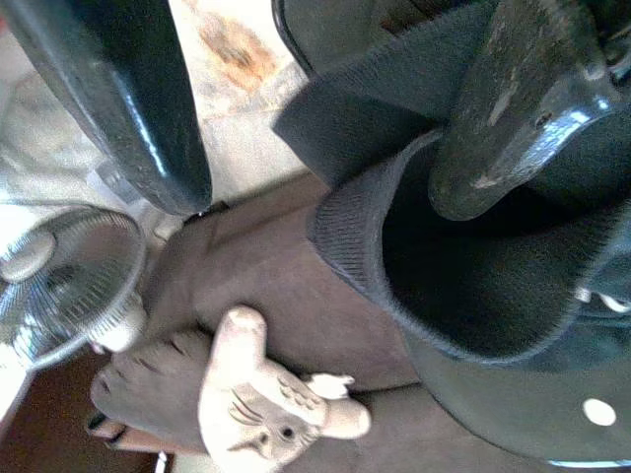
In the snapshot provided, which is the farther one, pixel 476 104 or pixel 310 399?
pixel 310 399

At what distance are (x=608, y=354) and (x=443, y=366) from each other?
0.537 feet

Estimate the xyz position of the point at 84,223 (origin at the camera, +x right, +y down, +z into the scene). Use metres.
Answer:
(-0.455, -0.035, 0.770)

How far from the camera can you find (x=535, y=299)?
3.66 inches

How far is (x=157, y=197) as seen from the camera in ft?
0.280

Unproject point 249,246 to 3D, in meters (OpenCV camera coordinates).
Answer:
(-0.131, 0.012, 0.789)

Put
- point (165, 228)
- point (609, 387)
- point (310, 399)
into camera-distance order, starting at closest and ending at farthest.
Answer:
point (609, 387) < point (310, 399) < point (165, 228)

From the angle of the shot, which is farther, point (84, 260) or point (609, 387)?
point (84, 260)

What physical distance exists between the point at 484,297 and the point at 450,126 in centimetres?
4.4

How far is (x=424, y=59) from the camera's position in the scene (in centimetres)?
9.0

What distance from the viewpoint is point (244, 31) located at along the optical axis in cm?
76.0

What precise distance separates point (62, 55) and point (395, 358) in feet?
2.669

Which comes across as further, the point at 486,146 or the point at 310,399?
the point at 310,399

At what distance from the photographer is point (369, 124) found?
0.111m

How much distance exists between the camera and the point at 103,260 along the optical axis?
0.704 metres

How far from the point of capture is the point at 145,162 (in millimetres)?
71

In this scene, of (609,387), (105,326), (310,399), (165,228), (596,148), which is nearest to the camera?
(596,148)

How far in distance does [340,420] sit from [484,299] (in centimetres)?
90.4

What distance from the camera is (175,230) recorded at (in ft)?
3.435

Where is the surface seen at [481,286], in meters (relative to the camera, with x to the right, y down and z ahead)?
(0.044, 0.012, 0.104)

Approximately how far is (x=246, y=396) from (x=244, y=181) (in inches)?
20.71

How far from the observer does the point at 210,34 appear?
0.767 metres

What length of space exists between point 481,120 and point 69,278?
2.566 ft
